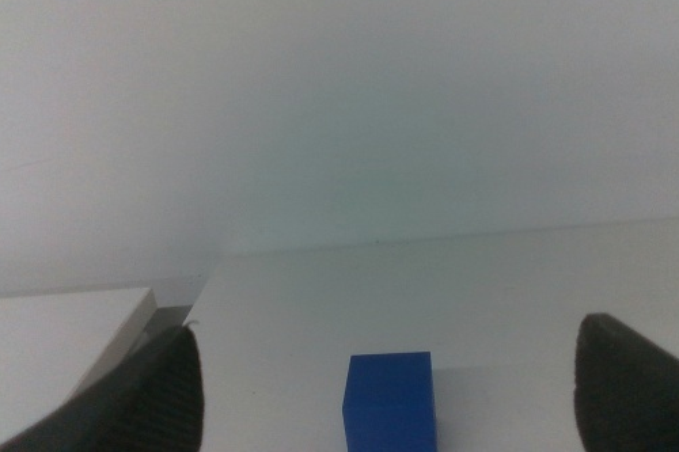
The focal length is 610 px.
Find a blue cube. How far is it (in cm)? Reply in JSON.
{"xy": [390, 425], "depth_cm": 34.0}
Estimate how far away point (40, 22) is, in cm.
57.1
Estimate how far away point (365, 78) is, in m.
0.58
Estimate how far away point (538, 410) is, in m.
0.39
